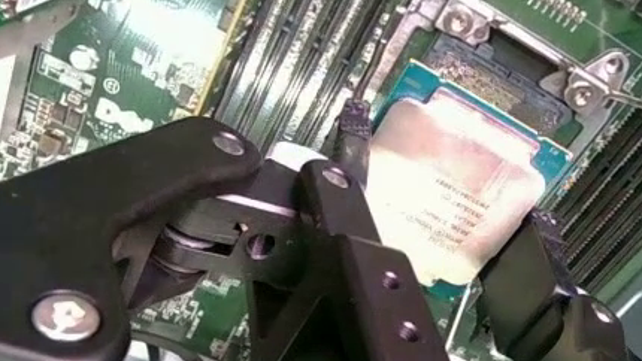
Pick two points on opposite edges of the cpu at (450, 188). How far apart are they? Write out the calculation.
Real size ≈ 4.2 cm
Edge pixels: (372, 141), (514, 228)
Apparent size = √((514 − 372)² + (228 − 141)²) = 167 px
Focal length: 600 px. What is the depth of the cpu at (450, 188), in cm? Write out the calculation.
Depth = focal length × real size / apparent size = 600 × 4.2 / 167 = 15.1 cm
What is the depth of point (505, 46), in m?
0.18
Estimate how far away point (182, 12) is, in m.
0.18
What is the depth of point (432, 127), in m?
0.14
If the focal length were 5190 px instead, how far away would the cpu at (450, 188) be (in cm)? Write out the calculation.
Depth = focal length × real size / apparent size = 5190 × 4.2 / 167 = 130.5 cm
